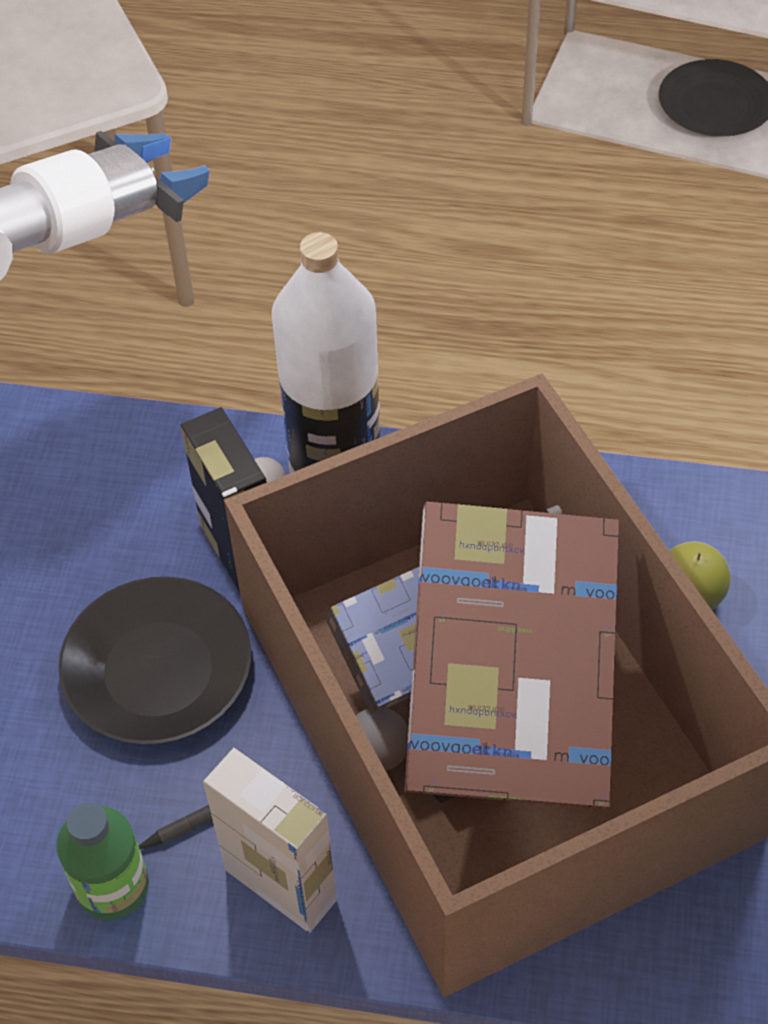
The camera sees the bottle seen at [326, 357] at a depth of 1.37m.
The camera sees the box seen at [272, 839] at a depth of 1.21m.
The camera sees the surface at [479, 554] at a depth of 1.30m.
The camera sees the book seen at [513, 656] at a depth of 1.28m.
The camera sees the surface at [538, 498] at a depth of 1.53m.
